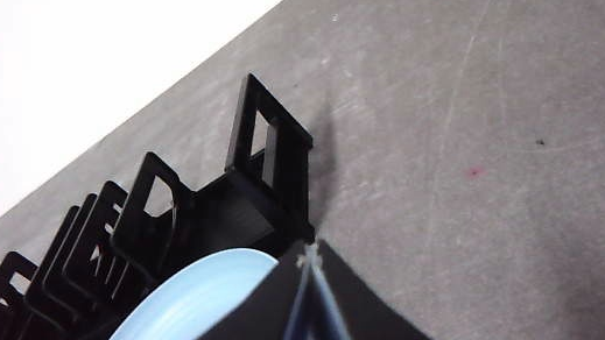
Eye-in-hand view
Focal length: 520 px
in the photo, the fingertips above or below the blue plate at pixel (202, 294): above
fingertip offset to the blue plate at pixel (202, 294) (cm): 7.2 to the left, then 14.2 down, then 17.7 forward
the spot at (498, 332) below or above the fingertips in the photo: below
